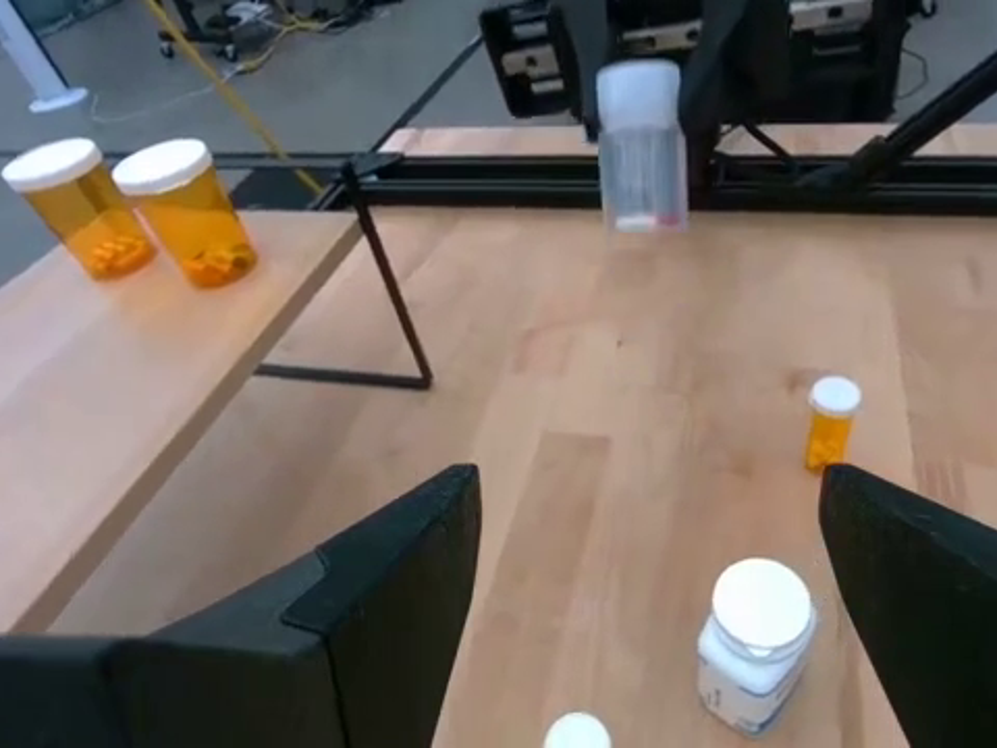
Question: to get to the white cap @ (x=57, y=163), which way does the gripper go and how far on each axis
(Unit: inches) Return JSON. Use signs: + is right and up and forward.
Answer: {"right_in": -11.3, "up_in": 1.7, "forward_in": 10.5}

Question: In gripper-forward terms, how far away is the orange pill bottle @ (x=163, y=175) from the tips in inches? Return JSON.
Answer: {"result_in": 9.3}

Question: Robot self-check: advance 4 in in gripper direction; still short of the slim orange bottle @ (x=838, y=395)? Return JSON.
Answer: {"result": true}

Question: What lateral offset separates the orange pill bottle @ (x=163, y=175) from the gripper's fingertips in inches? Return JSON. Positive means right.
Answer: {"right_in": -8.4}

